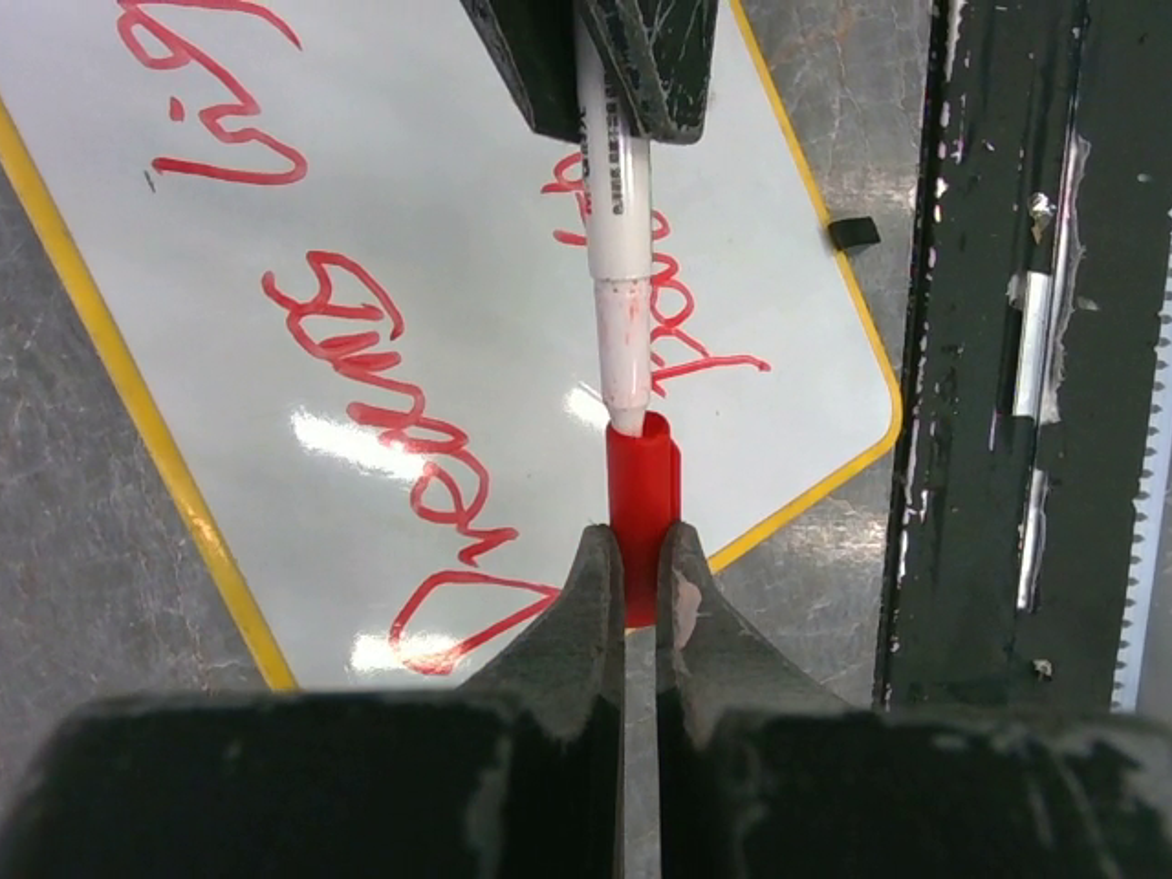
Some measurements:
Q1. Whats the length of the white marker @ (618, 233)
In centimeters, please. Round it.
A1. 5 cm

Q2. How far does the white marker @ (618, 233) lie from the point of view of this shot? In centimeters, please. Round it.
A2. 12 cm

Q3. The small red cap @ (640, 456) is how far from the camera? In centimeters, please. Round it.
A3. 13 cm

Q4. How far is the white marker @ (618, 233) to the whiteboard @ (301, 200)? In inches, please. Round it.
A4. 6 in

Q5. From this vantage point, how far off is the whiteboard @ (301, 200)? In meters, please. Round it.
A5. 0.23 m

